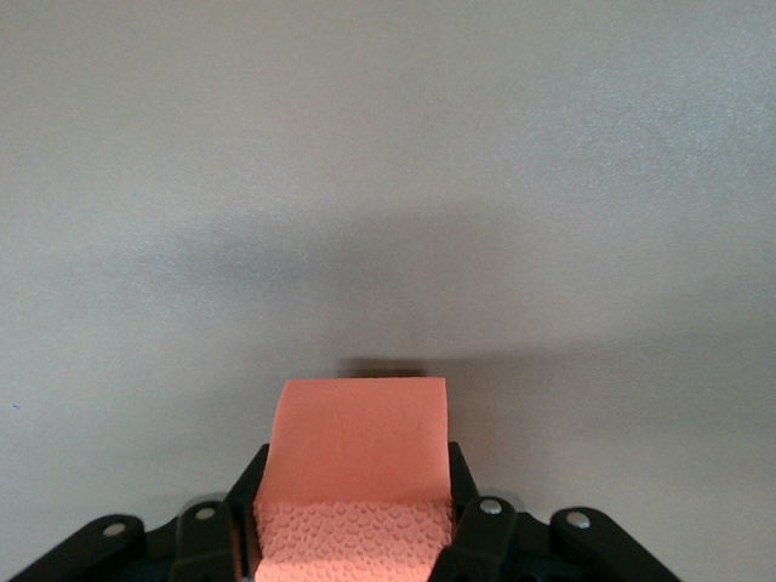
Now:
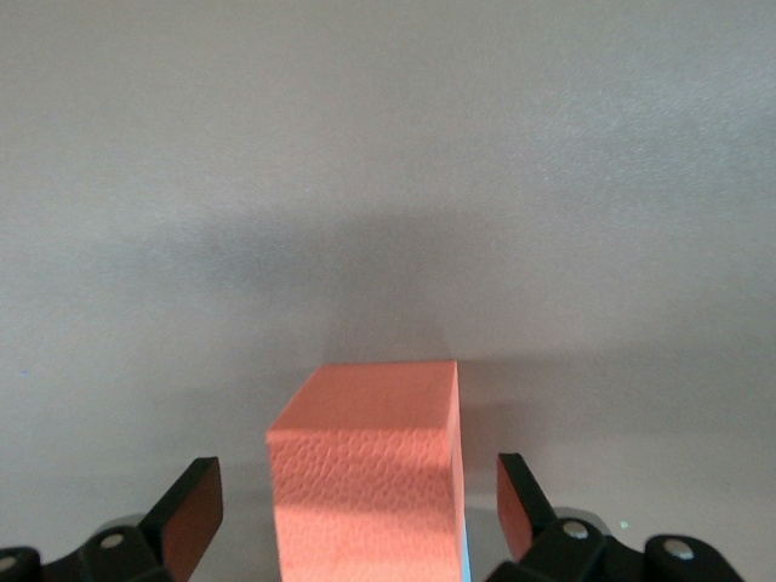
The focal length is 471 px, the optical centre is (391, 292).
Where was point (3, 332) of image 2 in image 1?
[3, 345]
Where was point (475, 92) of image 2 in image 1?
[466, 83]
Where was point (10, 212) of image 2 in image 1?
[3, 225]
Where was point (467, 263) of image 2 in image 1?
[465, 258]
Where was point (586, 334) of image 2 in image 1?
[588, 325]
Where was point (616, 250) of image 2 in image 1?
[616, 239]
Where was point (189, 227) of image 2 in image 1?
[183, 232]
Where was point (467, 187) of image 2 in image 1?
[461, 180]
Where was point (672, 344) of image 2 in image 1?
[676, 332]
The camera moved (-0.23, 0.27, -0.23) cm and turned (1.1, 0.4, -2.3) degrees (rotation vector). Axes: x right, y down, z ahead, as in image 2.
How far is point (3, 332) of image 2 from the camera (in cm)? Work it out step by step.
Same point in image 1: (3, 345)
Lens distortion: small
Without the rotation = (3, 345) rotated by (-1.1, -0.4, 2.3) degrees = (-5, 339)
Shift in x = -5 − 3 = -8 px, too small to triangulate
Depth ≈ 23.1 cm
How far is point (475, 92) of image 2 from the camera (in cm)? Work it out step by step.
Same point in image 1: (466, 83)
Lens distortion: small
Without the rotation = (466, 83) rotated by (-1.1, -0.4, 2.3) degrees = (470, 97)
Shift in x = 470 − 475 = -5 px, too small to triangulate
Depth ≈ 17.2 cm
